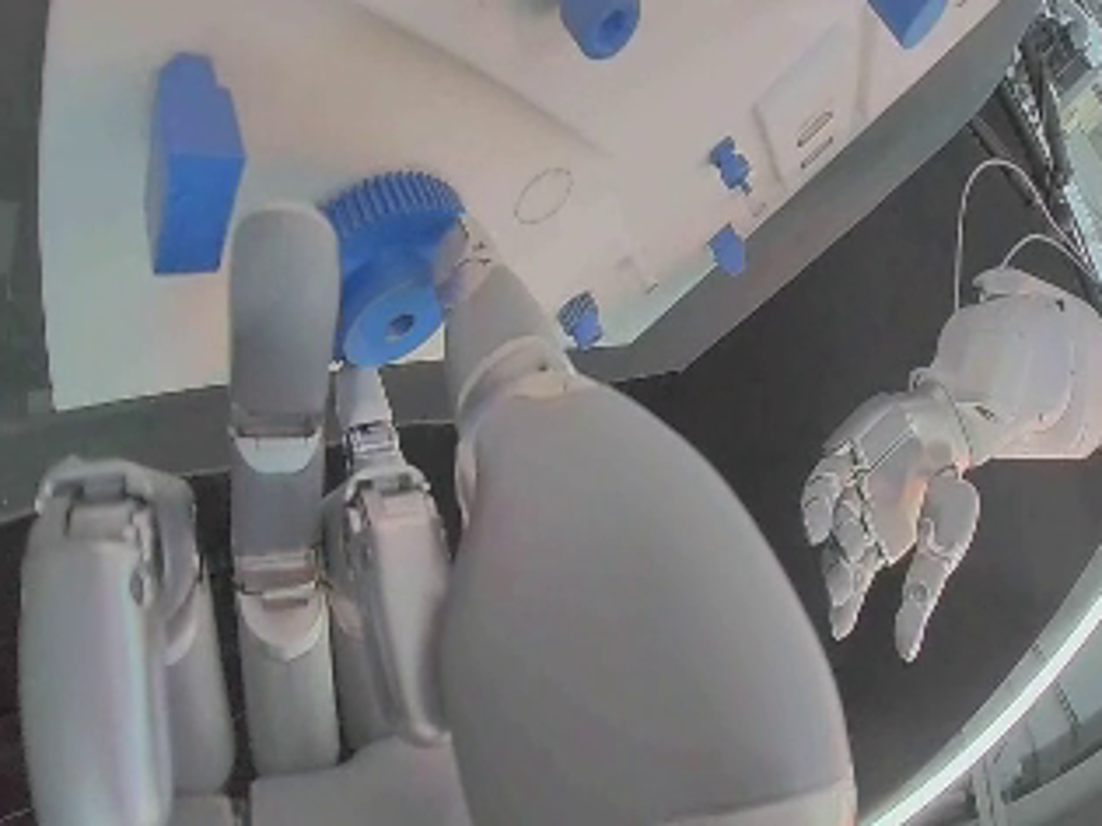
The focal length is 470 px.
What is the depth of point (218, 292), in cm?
11.4
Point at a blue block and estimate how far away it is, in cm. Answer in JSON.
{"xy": [201, 166], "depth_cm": 5.5}
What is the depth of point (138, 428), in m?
0.146
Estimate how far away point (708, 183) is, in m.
0.214
